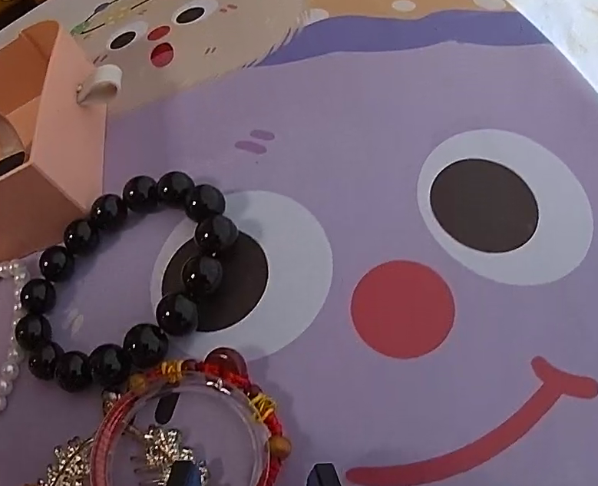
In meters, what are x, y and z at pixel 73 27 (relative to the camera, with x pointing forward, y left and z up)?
(0.311, 0.162, 0.178)

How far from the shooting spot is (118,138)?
0.222 metres

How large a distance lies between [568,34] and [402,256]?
0.153 metres

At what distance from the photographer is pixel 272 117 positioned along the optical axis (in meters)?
0.205

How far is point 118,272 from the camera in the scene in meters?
0.180

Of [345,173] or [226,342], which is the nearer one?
[226,342]

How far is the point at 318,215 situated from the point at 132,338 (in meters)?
0.079

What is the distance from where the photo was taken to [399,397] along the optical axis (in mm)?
137

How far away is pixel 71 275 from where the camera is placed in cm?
18.5

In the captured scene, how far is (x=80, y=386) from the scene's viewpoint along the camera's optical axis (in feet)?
0.495

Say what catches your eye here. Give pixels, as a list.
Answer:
- red cord bracelet [111, 428]
- black bead bracelet [46, 298]

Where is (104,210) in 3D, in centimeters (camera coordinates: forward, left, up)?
(18.2, 7.7, 1.6)

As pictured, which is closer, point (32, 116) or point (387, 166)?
point (387, 166)

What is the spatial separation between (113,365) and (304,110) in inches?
5.15

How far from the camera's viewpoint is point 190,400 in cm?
14.8

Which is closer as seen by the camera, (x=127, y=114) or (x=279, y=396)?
(x=279, y=396)

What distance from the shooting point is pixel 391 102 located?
197mm

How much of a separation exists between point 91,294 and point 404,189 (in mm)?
128
